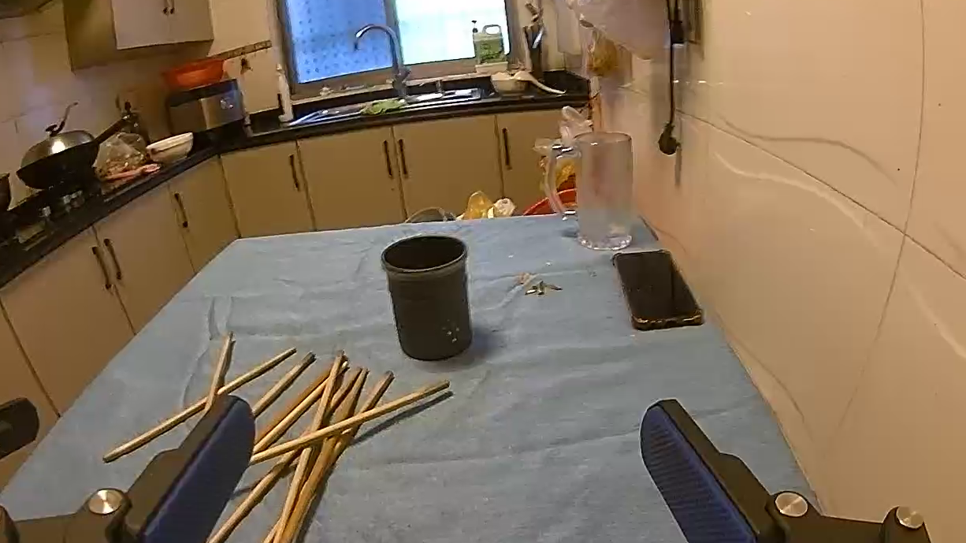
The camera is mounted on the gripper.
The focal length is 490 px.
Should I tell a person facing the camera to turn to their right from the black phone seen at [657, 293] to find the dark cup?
yes

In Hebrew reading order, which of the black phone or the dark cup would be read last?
the dark cup

